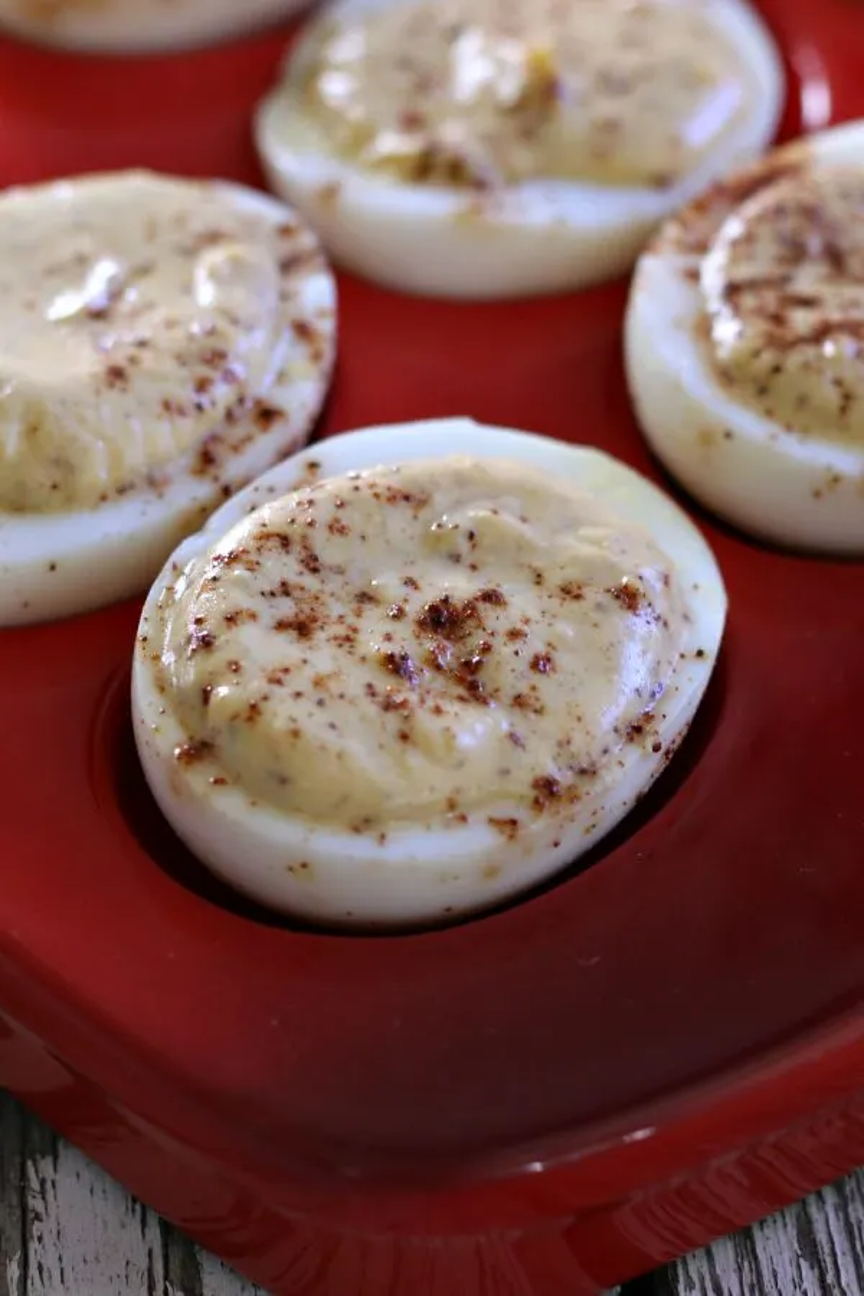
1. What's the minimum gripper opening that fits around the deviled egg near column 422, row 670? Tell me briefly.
It's about 4.2 cm across.
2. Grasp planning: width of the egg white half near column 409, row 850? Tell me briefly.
4.2 cm wide.
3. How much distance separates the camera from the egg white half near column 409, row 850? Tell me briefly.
The depth is 19.2 cm.
